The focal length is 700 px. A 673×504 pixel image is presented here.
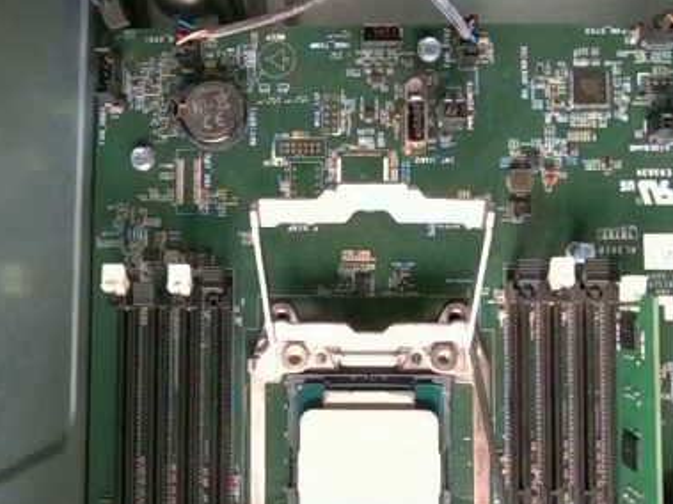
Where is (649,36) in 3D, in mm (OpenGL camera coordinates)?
(100, 69, -223)

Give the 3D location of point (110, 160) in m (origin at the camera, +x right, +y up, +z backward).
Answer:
(-0.075, 0.030, -0.232)

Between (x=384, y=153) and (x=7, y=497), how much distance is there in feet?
0.482

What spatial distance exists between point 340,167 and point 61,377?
10.9 centimetres

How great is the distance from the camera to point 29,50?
194 mm

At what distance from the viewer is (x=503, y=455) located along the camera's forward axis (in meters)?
0.221

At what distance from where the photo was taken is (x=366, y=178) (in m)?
0.228

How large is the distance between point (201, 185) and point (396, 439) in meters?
0.102

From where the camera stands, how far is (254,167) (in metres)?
0.230

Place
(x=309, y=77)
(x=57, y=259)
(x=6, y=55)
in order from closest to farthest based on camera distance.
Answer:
(x=6, y=55) → (x=57, y=259) → (x=309, y=77)

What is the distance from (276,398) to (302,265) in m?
0.043

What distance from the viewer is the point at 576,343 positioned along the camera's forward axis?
0.218 meters

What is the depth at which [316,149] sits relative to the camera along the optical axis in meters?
0.229

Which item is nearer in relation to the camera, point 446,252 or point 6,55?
point 6,55

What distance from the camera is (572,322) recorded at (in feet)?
0.715

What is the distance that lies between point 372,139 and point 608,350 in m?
0.099

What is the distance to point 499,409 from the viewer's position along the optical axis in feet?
0.727

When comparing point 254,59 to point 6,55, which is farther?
point 254,59

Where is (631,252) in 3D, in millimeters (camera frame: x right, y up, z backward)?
(94, 0, -224)

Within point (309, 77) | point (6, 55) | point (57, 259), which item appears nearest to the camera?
point (6, 55)

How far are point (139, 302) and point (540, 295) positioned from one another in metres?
0.121

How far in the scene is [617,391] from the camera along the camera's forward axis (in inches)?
8.49
